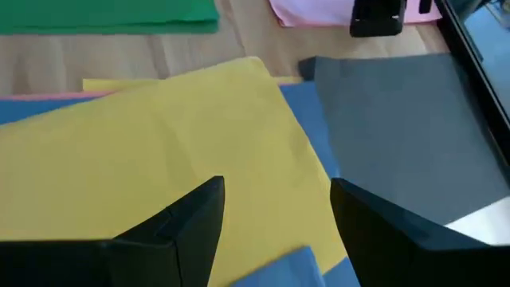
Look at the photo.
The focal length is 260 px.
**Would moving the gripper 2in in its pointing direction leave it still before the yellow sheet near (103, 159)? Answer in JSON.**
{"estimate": true}

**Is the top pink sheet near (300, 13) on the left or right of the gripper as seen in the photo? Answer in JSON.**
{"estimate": "right"}

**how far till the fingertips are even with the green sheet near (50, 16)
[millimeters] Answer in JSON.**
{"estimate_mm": 165}

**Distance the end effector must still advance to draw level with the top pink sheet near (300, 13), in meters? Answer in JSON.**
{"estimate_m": 0.279}

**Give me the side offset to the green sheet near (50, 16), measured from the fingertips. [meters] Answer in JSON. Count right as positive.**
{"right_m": -0.199}

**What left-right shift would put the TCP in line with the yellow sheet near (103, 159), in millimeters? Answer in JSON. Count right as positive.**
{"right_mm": -136}

